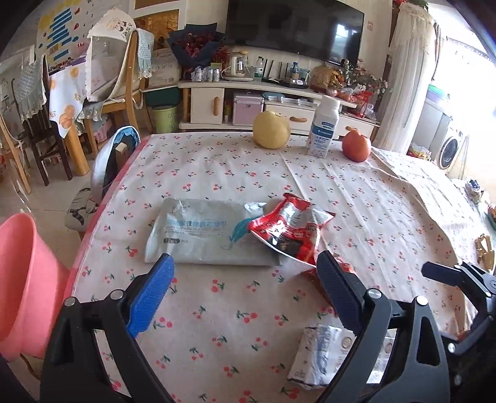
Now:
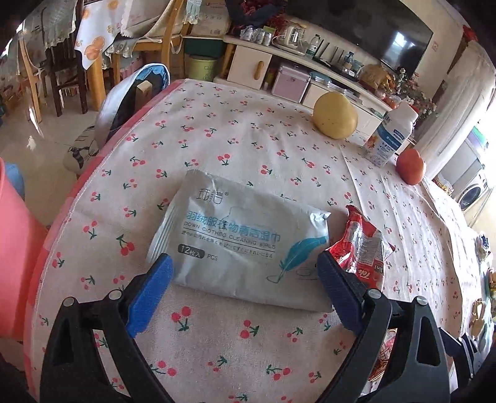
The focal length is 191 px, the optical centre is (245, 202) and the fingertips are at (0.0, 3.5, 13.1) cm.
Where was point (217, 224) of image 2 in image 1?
[185, 224]
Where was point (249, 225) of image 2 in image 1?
[206, 220]
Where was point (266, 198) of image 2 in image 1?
[214, 203]
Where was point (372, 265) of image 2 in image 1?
[305, 227]
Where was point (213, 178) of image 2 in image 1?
[180, 200]
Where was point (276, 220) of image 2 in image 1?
[222, 214]
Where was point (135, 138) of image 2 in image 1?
[125, 187]
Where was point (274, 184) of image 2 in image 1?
[224, 194]
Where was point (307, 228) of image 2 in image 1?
[243, 213]
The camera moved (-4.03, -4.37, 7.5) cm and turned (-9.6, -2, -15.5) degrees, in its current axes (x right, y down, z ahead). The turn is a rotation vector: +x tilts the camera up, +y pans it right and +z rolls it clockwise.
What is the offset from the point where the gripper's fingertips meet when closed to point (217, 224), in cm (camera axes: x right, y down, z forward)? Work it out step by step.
Match in image 1: (185, 224)
Lens distortion: small
Without the rotation = (185, 224) rotated by (9.6, 2, 15.5) degrees = (193, 176)
Disparity in y = 176 - 224 = -48 px
Pixels from centre = 176 - 202 = -26 px
Depth = (focal length × move down - pixels from centre × move ahead) / disparity = (191 × (-4.37) - (-26) × 7.5) / (-48) = (-834.67 - (-195)) / (-48) = -639.67 / (-48) = 13.3 cm
Right of the camera = (x - centre x) × depth / focal length = (217 - 245) × 13.3 / 191 = -1.9 cm
Down from the camera = (y - centre y) × depth / focal length = (224 - 202) × 13.3 / 191 = 1.5 cm
From the fingertips = (right, down, depth) - fingertips = (-1.9, 1.5, 13.3) - (0.0, 3.5, 13.1) = (-1.9, -2.0, 0.2) cm
Is that point where the fingertips would close? maybe
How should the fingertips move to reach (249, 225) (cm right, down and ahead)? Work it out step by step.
Match in image 1: (206, 220)
Lens distortion: small
Without the rotation = (206, 220) rotated by (9.6, 2, 15.5) degrees = (214, 178)
Disparity in y = 178 - 225 = -47 px
Pixels from centre = 178 - 202 = -24 px
Depth = (focal length × move down - pixels from centre × move ahead) / disparity = (191 × (-4.37) - (-24) × 7.5) / (-47) = (-834.67 - (-180)) / (-47) = -654.67 / (-47) = 13.9 cm
Right of the camera = (x - centre x) × depth / focal length = (249 - 245) × 13.9 / 191 = 0.3 cm
Down from the camera = (y - centre y) × depth / focal length = (225 - 202) × 13.9 / 191 = 1.7 cm
From the fingertips = (right, down, depth) - fingertips = (0.3, 1.7, 13.9) - (0.0, 3.5, 13.1) = (0.3, -1.8, 0.8) cm
Is that point where the fingertips would close? maybe
